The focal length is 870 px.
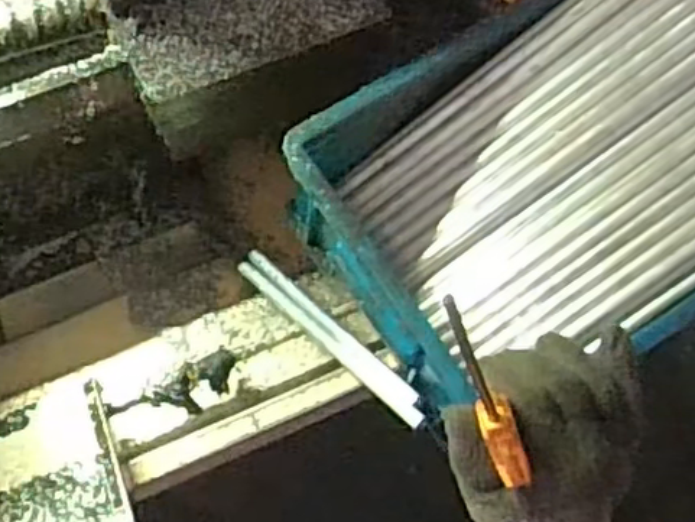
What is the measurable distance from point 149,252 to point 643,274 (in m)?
0.433

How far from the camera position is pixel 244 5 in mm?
645

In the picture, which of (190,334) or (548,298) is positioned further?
(190,334)

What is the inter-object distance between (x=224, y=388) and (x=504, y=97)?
0.324m

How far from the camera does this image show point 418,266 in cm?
68.3

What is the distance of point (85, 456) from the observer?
0.637m

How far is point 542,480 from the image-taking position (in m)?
0.524

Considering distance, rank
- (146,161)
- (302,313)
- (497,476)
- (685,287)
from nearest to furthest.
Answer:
(497,476) → (685,287) → (302,313) → (146,161)

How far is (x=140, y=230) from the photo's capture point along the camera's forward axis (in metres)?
0.807

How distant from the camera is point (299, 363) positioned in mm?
767

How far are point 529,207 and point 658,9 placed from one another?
0.173m

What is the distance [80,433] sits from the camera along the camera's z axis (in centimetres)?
64.6

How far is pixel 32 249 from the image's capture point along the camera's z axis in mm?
803

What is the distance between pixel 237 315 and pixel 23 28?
0.304 m

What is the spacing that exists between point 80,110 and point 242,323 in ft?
0.792

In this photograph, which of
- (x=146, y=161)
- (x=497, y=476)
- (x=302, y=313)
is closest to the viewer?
(x=497, y=476)

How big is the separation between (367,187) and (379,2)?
13.9cm

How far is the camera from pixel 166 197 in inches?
31.71

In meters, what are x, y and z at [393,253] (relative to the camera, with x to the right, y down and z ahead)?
(0.036, -0.006, 0.688)

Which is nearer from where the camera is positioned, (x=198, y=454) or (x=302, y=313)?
(x=198, y=454)

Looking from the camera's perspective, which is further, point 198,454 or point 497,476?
point 198,454

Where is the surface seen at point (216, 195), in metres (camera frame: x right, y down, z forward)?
(-0.123, -0.061, 0.815)

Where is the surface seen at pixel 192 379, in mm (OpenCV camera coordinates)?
(-125, 95, 700)
